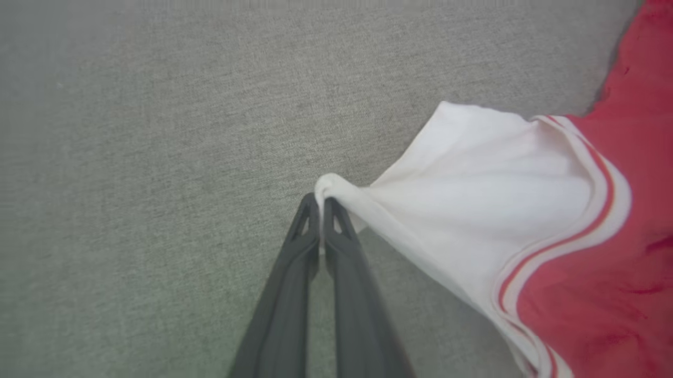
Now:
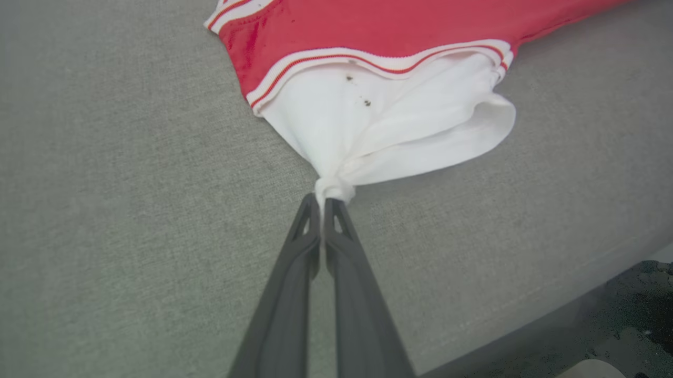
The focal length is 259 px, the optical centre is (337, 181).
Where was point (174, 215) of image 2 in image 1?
[169, 278]
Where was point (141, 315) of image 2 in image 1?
out of view
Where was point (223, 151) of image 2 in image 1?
[229, 201]
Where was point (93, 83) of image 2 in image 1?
[86, 103]
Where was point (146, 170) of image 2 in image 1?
[139, 218]
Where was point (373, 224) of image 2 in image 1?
[406, 305]
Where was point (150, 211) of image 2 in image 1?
[141, 271]
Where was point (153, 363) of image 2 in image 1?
out of view
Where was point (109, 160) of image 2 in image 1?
[97, 202]
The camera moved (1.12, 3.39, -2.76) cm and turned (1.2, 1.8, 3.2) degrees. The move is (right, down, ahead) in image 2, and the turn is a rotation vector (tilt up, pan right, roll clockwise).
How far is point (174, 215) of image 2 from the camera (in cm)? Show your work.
In image 1: (169, 278)
Lens distortion: small
Without the rotation = (169, 278) rotated by (-1.2, -1.8, -3.2) degrees = (162, 296)
Shift in y = 296 - 215 = 81 px
Pixels from centre = 296 - 181 = 115 px
Depth = (focal length * move down - pixels from centre * move ahead) / shift = (259 * 3.39 - 115 * (-2.76)) / 81 = (878.01 - (-317.4)) / 81 = 1195.41 / 81 = 14.8 cm
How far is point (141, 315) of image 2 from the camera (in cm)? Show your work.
In image 1: out of view, so can't triangulate
Depth ~ 13.0 cm
